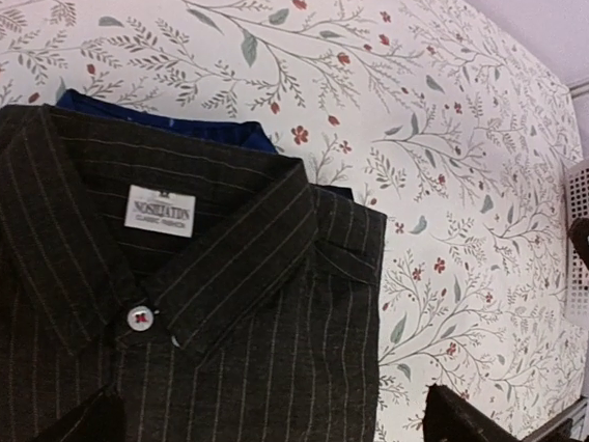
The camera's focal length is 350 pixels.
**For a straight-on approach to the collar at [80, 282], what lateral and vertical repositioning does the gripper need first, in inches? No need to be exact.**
left: 3, up: 0

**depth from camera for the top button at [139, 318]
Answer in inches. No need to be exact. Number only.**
6

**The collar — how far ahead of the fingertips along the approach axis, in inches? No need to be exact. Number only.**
2

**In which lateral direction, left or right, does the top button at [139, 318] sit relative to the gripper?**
left

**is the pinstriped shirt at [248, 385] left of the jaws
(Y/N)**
Y

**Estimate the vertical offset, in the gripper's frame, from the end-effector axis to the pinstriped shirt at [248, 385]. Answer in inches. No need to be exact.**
down: 2

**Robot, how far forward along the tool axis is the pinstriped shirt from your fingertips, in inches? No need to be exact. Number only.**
2

